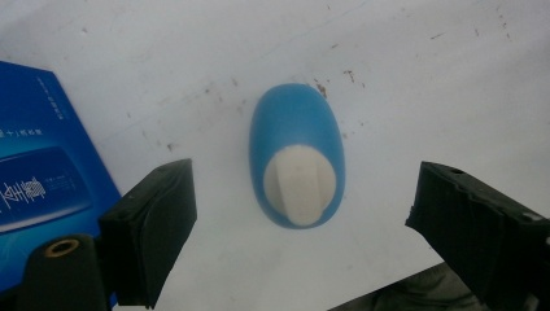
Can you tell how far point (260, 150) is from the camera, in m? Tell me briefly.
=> The depth of point (260, 150) is 0.147 m.
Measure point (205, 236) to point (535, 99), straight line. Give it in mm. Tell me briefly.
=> From point (205, 236) to point (535, 99) it is 389 mm.
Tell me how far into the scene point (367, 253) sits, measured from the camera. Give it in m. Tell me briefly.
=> Point (367, 253) lies at roughly 0.324 m from the camera.
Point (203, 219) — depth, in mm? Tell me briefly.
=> Along the camera's viewing axis, point (203, 219) is 326 mm out.
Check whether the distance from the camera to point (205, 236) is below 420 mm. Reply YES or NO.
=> YES
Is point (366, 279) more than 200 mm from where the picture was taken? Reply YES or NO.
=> YES
